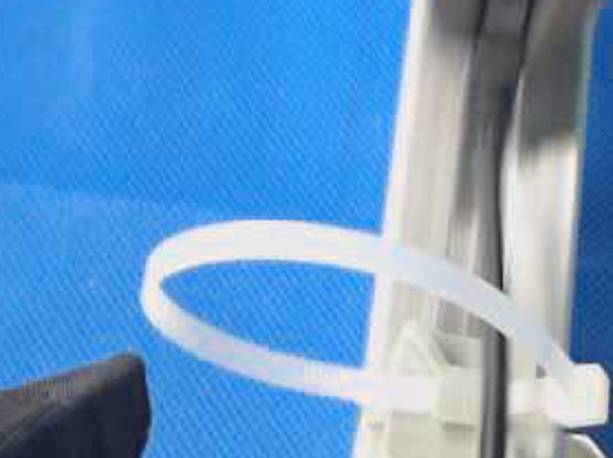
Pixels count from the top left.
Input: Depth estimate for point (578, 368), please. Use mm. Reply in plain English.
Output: Looking through the camera, point (578, 368) is about 187 mm away.
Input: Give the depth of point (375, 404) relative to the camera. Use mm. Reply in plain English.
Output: The distance from the camera to point (375, 404) is 193 mm.
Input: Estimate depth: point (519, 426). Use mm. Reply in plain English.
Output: The distance between the lens and point (519, 426) is 193 mm.
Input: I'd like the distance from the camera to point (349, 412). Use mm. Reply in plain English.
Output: The estimated depth of point (349, 412) from the camera is 226 mm.
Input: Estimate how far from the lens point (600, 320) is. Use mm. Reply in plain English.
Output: Looking through the camera, point (600, 320) is about 231 mm away.
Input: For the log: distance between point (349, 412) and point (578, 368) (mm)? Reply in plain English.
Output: Taking depth into account, point (349, 412) and point (578, 368) are 50 mm apart.
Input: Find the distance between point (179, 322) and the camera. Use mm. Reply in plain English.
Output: The camera sees point (179, 322) at a depth of 178 mm.
